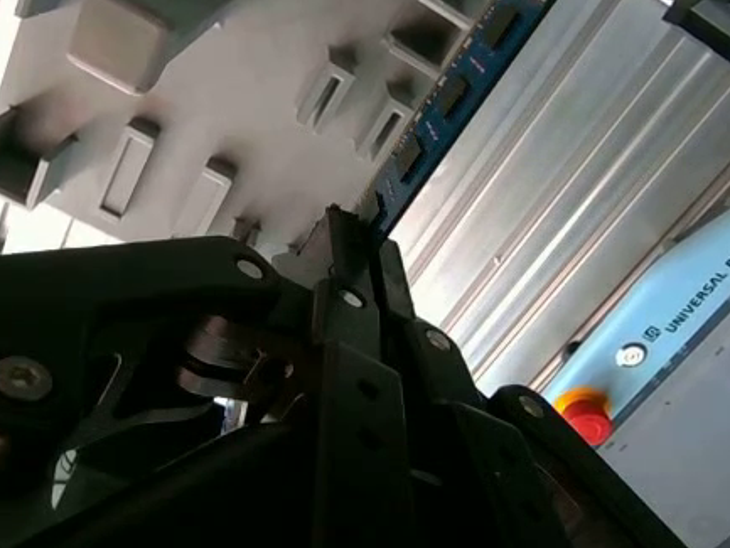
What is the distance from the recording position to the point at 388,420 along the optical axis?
0.093 metres

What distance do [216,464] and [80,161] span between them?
33.9cm

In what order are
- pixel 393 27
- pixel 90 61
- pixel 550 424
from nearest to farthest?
pixel 550 424 < pixel 90 61 < pixel 393 27

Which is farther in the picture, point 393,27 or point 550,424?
point 393,27

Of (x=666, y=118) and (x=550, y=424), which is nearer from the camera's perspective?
(x=550, y=424)

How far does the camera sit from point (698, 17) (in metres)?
0.228

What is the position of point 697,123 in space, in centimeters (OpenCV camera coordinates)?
(18.1, -8.2, 38.4)

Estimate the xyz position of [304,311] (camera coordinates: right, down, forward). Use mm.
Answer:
(-11, 7, 124)

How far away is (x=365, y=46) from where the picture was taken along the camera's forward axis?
1.153ft

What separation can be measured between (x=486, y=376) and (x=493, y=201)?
128mm

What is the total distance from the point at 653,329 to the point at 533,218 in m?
0.096

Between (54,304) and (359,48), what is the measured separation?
0.962 feet

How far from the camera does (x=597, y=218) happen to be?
0.409 m

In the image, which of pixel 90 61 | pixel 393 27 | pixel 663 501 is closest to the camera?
pixel 90 61

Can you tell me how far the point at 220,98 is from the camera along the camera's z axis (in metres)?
0.360

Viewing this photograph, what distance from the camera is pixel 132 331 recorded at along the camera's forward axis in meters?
0.099

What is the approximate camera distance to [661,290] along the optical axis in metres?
0.395

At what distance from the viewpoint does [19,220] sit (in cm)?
39.7

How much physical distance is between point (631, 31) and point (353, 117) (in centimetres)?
14.8

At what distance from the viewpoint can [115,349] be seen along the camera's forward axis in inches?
3.83

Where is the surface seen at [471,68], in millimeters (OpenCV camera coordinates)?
(23, -45, 151)

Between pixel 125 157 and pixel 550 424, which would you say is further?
pixel 125 157
